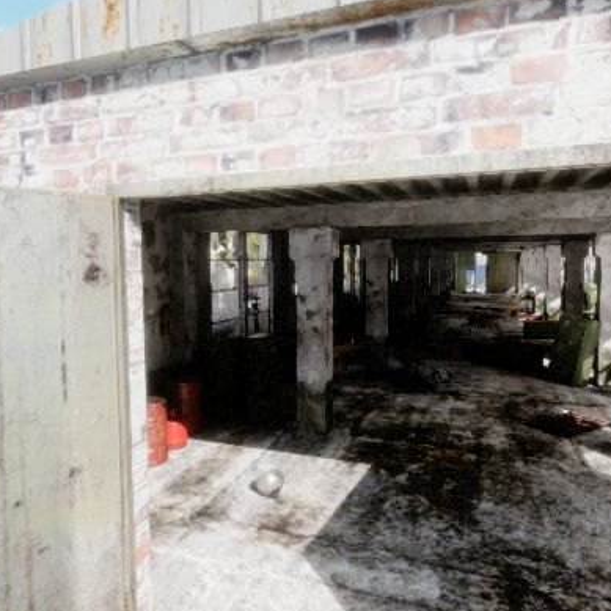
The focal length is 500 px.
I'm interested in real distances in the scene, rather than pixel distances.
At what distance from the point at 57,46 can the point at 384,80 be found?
259 centimetres

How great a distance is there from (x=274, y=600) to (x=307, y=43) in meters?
4.98

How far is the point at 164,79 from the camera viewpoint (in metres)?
3.81

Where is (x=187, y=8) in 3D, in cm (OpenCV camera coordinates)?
(-83, -207, 342)

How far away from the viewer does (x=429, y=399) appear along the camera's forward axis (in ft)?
39.8

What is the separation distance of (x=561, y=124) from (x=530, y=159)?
25cm

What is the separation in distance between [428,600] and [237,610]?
186 centimetres

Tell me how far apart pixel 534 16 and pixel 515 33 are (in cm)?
13

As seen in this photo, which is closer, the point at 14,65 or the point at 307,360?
the point at 14,65

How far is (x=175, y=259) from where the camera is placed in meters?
10.3

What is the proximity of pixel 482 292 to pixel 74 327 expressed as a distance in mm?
50474

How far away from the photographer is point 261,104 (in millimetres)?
3567

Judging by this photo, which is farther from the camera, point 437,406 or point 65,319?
point 437,406

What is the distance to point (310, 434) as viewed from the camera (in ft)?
31.5

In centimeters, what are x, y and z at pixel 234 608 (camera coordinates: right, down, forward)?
(-69, 291, 488)

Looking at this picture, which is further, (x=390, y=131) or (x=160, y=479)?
(x=160, y=479)

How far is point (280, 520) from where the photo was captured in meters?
6.52

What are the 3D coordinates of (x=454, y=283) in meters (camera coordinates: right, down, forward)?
(14.25, -2.22, 49.14)

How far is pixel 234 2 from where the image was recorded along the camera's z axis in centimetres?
330

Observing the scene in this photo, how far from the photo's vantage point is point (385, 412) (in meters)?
11.1

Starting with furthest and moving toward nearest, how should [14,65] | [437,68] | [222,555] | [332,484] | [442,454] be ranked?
[442,454] → [332,484] → [222,555] → [14,65] → [437,68]

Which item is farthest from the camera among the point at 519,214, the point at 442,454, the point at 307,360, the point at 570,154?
the point at 307,360

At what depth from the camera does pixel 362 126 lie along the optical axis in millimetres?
3347
